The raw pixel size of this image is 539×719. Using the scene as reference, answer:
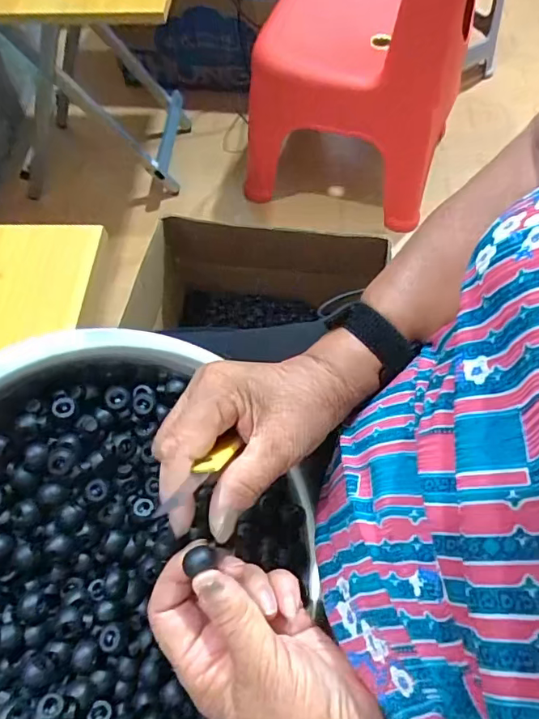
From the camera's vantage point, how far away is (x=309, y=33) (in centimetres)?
112.4

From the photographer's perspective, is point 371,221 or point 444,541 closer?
point 444,541

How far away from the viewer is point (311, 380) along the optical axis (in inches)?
11.54

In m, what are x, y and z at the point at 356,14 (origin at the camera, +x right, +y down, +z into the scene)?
(0.200, -0.775, 1.124)

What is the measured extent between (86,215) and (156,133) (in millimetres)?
301

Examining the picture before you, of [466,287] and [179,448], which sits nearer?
[466,287]

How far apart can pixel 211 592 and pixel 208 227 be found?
62.8cm

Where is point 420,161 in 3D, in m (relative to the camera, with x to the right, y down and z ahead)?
(0.345, -0.445, 1.120)

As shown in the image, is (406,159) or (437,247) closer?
(437,247)

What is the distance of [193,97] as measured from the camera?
131.7 cm

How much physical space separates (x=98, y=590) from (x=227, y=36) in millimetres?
1298

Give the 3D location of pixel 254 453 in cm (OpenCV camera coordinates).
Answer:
(-0.7, 5.0, 26.6)

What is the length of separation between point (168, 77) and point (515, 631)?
59.29 inches

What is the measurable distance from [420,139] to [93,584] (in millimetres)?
1063

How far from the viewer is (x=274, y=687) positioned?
0.734 ft

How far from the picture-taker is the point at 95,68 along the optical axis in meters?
1.334

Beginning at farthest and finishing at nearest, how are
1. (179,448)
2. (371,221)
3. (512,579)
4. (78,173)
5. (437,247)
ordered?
(78,173) > (371,221) > (437,247) > (179,448) > (512,579)

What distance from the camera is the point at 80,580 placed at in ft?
1.096

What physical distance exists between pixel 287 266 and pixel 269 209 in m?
0.382

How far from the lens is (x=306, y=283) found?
2.881ft

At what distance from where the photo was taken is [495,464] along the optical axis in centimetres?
18.9

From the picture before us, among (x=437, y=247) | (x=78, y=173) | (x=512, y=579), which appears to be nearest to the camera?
(x=512, y=579)

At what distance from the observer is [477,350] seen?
0.700ft
